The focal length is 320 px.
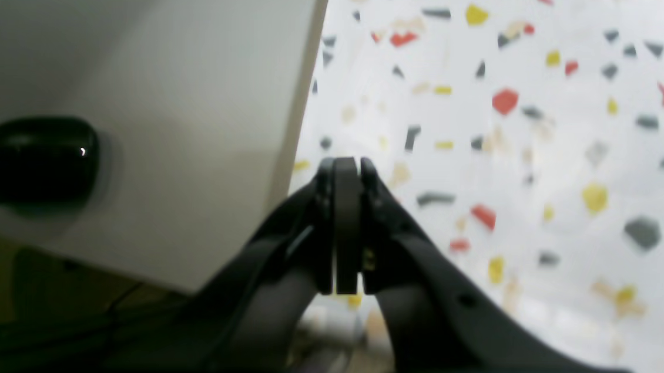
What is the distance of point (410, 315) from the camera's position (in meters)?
0.07

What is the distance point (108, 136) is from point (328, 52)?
17.6 cm

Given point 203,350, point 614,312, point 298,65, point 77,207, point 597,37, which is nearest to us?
point 203,350

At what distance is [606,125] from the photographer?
149 millimetres

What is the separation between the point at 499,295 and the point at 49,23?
39.3 centimetres

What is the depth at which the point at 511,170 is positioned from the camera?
158 mm

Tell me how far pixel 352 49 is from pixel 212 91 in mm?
100

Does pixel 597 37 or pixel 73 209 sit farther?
pixel 73 209

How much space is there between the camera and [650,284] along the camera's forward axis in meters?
0.13

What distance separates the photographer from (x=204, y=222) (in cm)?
20.7

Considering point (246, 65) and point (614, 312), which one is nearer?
point (614, 312)

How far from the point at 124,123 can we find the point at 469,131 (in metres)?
0.23

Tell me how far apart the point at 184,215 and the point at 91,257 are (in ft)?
0.27

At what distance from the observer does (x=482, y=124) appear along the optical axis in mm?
166

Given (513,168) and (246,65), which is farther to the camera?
(246,65)

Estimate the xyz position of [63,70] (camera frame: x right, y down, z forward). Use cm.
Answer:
(-21.5, -9.4, 26.4)

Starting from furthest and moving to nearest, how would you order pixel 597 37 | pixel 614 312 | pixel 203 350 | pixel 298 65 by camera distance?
pixel 298 65
pixel 597 37
pixel 614 312
pixel 203 350

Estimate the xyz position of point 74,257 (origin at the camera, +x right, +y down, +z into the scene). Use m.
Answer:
(-0.184, 0.051, 0.233)

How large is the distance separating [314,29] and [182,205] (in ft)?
0.47

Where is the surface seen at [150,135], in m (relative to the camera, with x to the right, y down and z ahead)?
(-0.128, -0.036, 0.230)

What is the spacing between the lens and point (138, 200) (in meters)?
0.22

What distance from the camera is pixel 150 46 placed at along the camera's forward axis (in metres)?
0.24

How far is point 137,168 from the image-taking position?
229 mm
